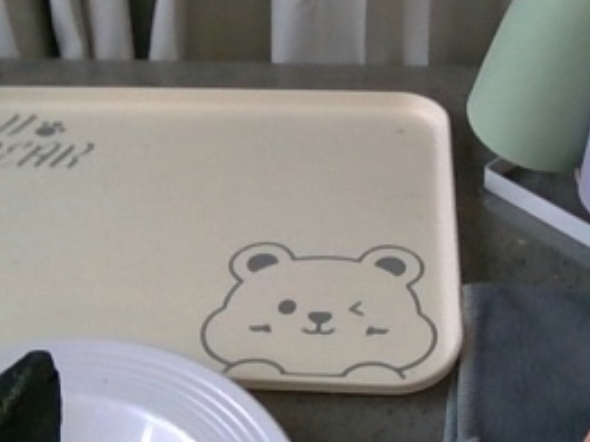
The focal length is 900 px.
So which is further, the surface at (297,102) or the surface at (178,209)?

surface at (297,102)

Guess how far the grey cloth located at (557,371) is from the lens. Report lengths in inches. Just the number.

15.7

Tell me whether the surface at (274,281) is closer to the camera than the surface at (3,72). Write 1 for yes and 0 for no.

1

Range to the surface at (149,265)? Report lengths in inches. Just the number.

19.5

Which is at a greater distance from the camera, the surface at (382,90) or the surface at (588,63)?

surface at (382,90)

